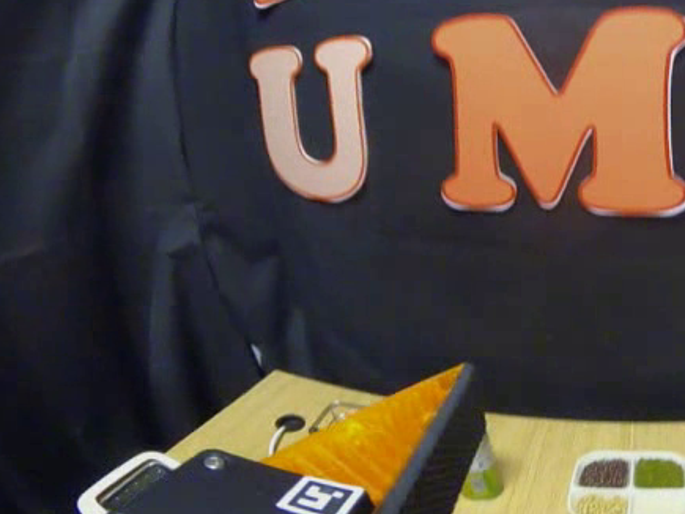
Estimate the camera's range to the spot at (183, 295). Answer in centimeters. about 128.3 centimeters
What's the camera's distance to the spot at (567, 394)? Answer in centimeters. about 81.8 centimeters
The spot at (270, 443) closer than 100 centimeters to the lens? yes
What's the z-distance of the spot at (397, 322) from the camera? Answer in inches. about 38.9 inches
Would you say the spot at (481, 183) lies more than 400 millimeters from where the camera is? yes
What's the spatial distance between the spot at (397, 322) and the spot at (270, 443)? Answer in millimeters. about 371 millimeters
